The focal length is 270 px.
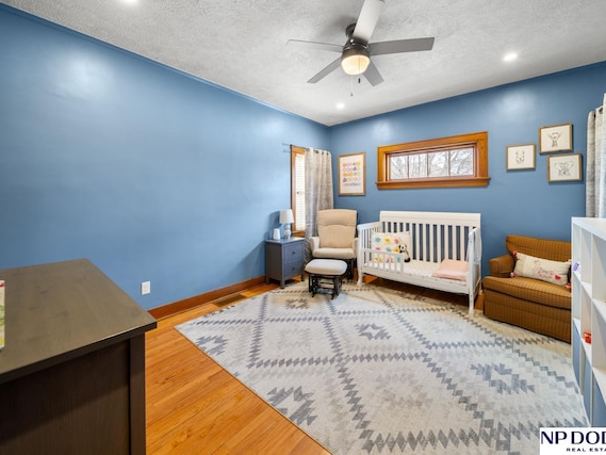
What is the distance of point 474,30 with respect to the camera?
2.16 m

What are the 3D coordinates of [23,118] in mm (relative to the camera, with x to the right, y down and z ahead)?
(-2056, -800, 2021)

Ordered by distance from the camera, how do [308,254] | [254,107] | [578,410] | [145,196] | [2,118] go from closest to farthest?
[578,410] → [2,118] → [145,196] → [254,107] → [308,254]

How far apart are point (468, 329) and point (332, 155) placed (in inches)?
134

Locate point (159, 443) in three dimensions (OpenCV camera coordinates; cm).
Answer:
(-72, 108, 137)

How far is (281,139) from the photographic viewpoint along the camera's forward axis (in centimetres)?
404

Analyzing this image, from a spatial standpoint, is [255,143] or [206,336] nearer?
[206,336]

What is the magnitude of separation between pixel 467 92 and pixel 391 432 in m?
3.72

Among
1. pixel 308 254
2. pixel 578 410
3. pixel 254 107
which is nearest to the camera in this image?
pixel 578 410

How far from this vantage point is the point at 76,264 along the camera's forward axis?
1420 mm

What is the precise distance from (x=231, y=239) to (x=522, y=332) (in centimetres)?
312

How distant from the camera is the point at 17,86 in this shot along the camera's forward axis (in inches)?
78.4

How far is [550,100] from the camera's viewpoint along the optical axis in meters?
2.91

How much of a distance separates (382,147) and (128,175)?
11.1ft

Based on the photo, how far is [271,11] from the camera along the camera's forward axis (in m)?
1.96

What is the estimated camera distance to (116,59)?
2461 mm

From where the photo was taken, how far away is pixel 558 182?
2.90 m

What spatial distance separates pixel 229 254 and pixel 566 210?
3.77 m

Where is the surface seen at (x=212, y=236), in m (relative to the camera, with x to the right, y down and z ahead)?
(-1.08, 0.10, 3.26)

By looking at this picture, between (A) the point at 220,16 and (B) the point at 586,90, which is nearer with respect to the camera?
(A) the point at 220,16

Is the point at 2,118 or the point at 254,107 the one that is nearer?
the point at 2,118

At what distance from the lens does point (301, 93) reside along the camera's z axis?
3.40 m

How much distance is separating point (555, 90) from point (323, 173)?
294cm
